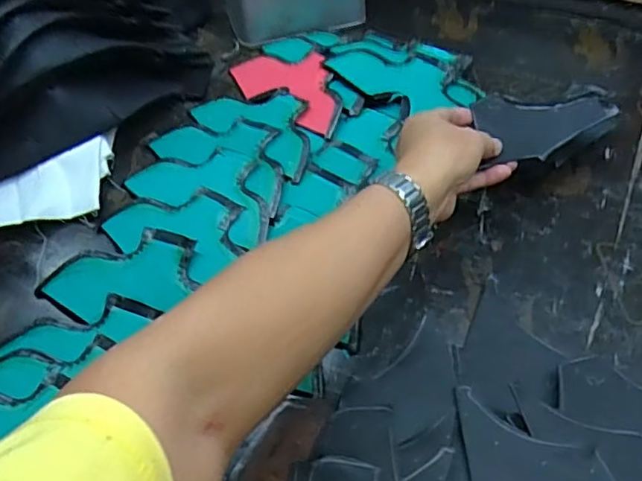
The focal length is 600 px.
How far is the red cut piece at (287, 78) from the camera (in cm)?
62.2
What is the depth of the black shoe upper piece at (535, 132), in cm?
50.0
